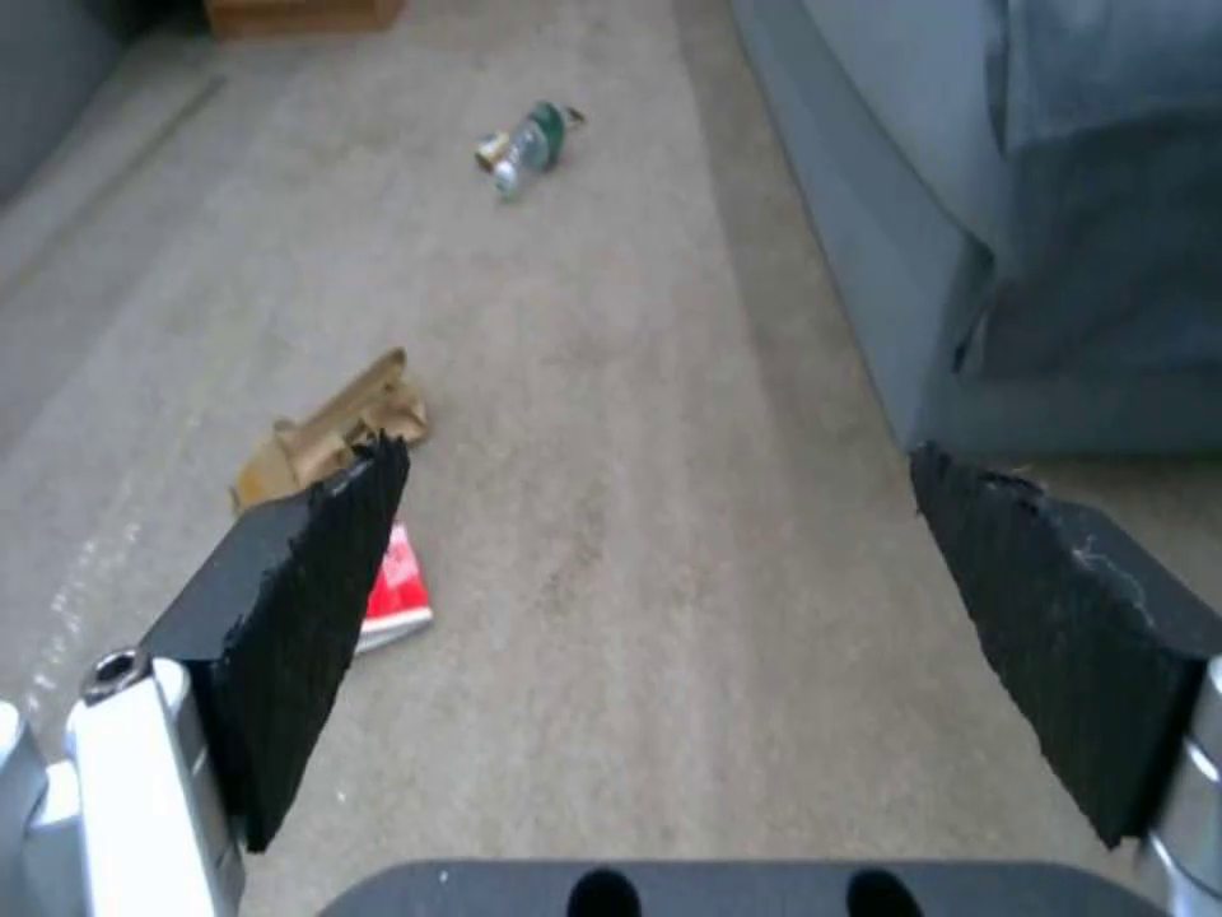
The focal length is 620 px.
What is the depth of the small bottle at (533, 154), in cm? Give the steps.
Actual span ≈ 7.4 cm
Opposite edges: (510, 141), (553, 166)
Span in the image = sqrt((553 - 510)^2 + (166 - 141)^2) = 50 px
Depth = focal length * actual span / span in the image = 620 * 7.4 / 50 = 91.8 cm
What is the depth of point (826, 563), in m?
0.515
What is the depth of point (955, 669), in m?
0.455
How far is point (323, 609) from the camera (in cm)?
8.5
